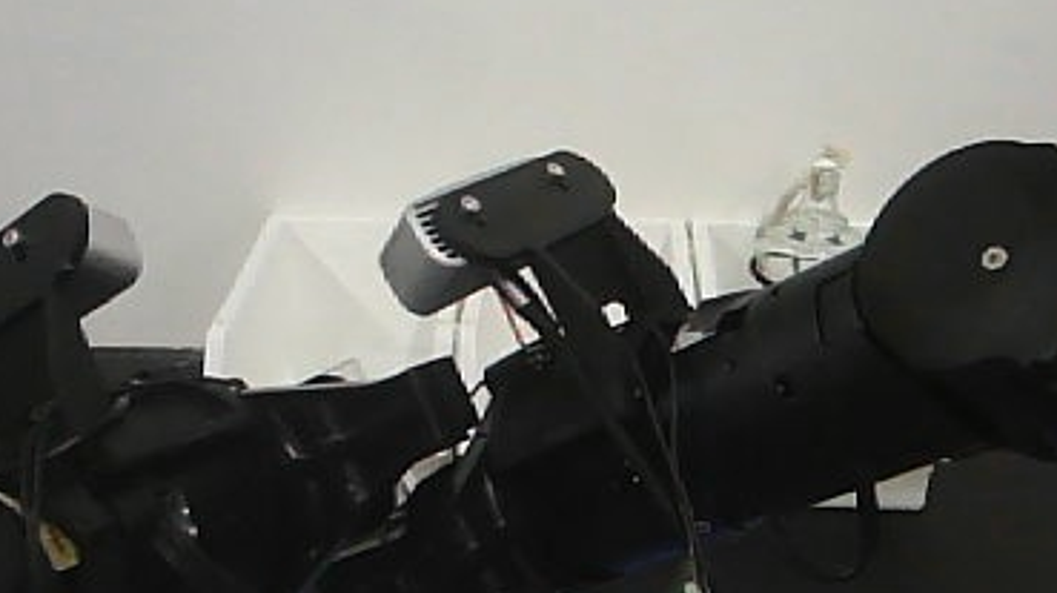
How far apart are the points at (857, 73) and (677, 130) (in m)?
0.13
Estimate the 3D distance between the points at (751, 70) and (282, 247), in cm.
36.7
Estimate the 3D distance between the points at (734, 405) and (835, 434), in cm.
2.7
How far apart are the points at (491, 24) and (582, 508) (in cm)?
66.5
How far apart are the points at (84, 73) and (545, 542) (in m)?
0.75
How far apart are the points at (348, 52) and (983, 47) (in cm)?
44.9
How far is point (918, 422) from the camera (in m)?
0.33
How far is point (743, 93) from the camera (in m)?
1.01
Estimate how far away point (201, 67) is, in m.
1.00
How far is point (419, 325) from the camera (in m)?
1.08
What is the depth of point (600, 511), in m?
0.37
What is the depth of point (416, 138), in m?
1.03
